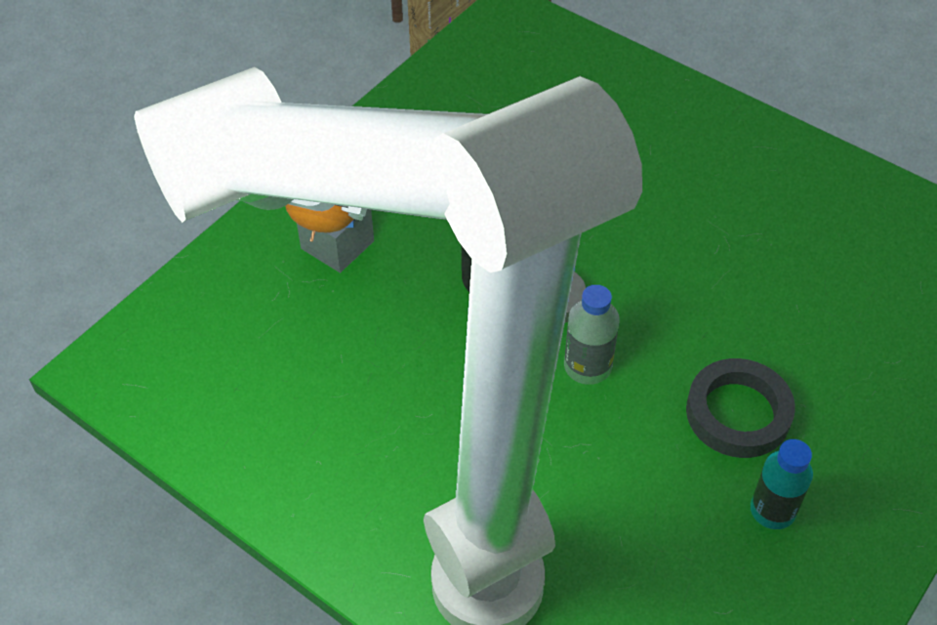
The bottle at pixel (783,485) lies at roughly 119.2 cm from the camera.
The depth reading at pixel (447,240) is 149.0 cm.
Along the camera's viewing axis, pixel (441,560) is 113.8 cm out.
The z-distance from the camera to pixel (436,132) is 71.8 cm.
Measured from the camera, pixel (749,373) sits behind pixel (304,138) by 55.6 cm.
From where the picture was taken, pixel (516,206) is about 65.8 cm away.
